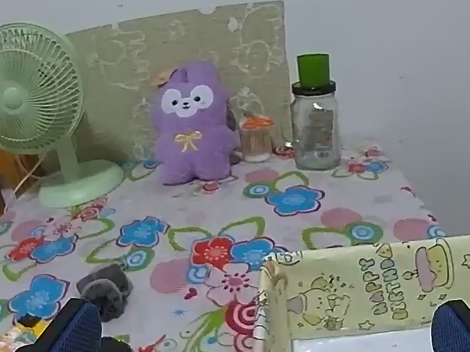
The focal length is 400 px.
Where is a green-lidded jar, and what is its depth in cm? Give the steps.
Pixel: (313, 108)
Edges: (310, 53), (318, 169)
Span in the image = √((318 - 310)² + (169 - 53)²) = 116 px
Actual span ≈ 19.0 cm
Depth = focal length × actual span / span in the image = 400 × 19.0 / 116 = 65.5 cm
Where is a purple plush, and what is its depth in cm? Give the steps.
Pixel: (190, 108)
Edges: (153, 125), (226, 118)
Span in the image = √((226 - 153)² + (125 - 118)²) = 73 px
Actual span ≈ 13.0 cm
Depth = focal length × actual span / span in the image = 400 × 13.0 / 73 = 71.2 cm
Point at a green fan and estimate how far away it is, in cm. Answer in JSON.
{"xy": [25, 91], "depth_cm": 50.5}
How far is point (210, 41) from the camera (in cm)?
70.9
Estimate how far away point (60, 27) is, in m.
0.678
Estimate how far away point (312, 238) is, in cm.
48.3
